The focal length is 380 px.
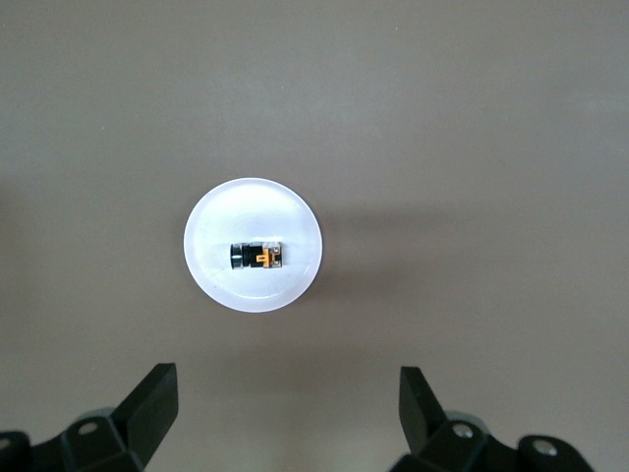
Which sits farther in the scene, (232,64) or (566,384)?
(566,384)

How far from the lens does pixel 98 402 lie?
1.888 ft

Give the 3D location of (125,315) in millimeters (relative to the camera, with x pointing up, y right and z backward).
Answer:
(-112, -277, -547)

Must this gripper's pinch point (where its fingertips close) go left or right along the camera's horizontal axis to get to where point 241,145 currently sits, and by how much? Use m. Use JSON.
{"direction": "left", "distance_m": 0.089}

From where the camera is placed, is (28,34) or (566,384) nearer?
(28,34)

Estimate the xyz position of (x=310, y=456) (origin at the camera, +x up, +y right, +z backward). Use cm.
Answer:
(-34.7, -1.1, -59.8)

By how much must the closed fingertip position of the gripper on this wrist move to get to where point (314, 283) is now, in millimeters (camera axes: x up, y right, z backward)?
(-5, 8, -375)

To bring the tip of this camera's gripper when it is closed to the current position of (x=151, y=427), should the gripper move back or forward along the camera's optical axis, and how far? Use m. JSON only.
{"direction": "back", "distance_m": 0.038}

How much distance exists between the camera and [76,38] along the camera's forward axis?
0.471 m

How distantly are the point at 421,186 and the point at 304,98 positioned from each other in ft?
0.632

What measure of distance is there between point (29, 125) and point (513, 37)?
0.632m

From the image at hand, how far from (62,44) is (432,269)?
565 mm

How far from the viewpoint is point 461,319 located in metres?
0.551

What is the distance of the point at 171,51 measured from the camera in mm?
475

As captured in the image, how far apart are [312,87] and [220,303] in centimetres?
31.4

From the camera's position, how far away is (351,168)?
1.662 ft

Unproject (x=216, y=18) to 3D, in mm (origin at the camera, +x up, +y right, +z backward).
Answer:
(272, -124, -467)

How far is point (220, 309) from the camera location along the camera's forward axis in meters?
0.546

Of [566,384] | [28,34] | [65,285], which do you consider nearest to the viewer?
[28,34]

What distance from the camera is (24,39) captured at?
1.545 ft

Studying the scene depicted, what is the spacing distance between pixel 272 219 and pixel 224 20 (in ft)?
0.839

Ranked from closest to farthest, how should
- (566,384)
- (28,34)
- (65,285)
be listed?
1. (28,34)
2. (65,285)
3. (566,384)

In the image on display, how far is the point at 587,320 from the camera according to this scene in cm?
55.2

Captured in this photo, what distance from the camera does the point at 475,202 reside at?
0.517 metres

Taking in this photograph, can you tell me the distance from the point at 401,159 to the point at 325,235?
0.469ft

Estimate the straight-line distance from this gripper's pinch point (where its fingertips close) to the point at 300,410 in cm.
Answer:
46.5
